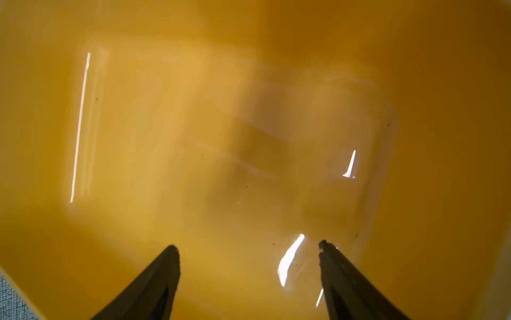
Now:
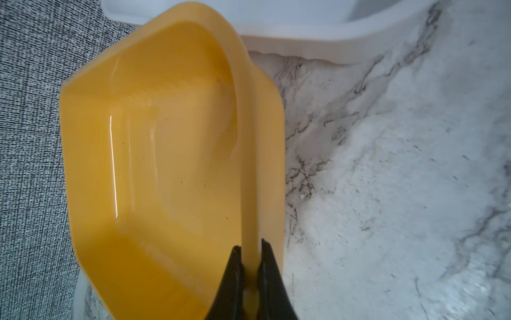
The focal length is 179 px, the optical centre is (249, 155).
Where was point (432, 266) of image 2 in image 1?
out of view
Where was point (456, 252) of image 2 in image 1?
out of view
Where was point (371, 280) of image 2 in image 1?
out of view
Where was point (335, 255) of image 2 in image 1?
out of view
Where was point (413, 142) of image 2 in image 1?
out of view
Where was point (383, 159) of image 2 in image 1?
out of view
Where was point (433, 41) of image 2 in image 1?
out of view
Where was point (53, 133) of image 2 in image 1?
hidden
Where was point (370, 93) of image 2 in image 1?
out of view
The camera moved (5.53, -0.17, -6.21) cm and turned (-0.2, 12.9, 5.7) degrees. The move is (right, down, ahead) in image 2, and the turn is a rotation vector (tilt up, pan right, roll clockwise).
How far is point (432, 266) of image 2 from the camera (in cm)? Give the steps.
Match in image 1: out of view, so can't triangulate
Depth ≈ 12.6 cm
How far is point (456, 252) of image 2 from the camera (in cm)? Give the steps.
Match in image 1: out of view, so can't triangulate
Depth ≈ 12.0 cm
